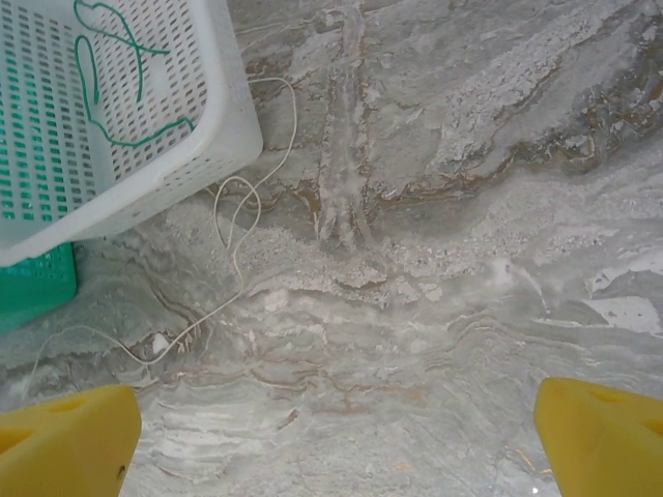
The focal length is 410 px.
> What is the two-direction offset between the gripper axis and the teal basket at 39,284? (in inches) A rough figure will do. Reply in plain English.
To center the teal basket at 39,284 on the tool axis, the gripper moves 11 inches left and 5 inches down.
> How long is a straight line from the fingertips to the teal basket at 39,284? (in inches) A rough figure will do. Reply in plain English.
Distance from the claw tips to the teal basket at 39,284 is estimated at 16 inches.
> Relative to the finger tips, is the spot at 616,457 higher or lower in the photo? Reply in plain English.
In the photo, the spot at 616,457 appears lower than the finger tips.
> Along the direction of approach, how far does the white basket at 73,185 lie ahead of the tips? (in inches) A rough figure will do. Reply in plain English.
The approach-axis offset between the TCP and the white basket at 73,185 is 12 inches.
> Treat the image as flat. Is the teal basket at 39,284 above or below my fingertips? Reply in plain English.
In the image, the teal basket at 39,284 is above the fingertips.
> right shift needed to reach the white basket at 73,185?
Nope
